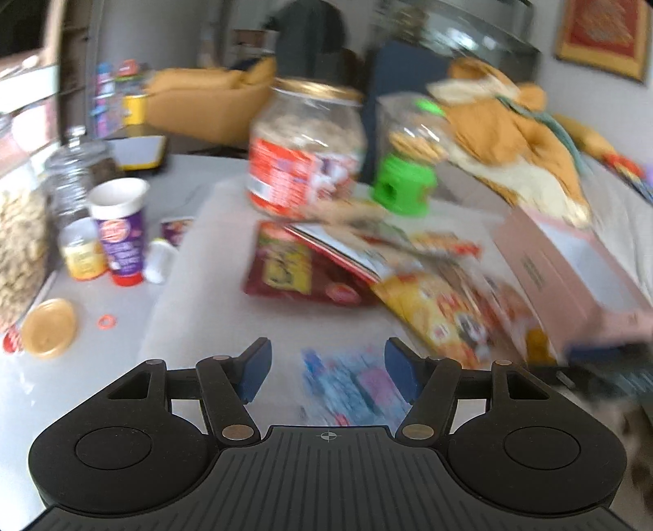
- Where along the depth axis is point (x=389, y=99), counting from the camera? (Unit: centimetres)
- 130.4 centimetres
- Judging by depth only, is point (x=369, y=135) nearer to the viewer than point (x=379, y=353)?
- no
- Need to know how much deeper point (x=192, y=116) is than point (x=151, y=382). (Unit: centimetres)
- 113.0 centimetres
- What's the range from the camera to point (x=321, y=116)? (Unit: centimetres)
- 26.3 centimetres
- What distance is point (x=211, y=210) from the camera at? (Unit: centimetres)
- 30.3 centimetres
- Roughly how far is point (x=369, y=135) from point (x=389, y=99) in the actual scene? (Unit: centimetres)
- 23.2 centimetres
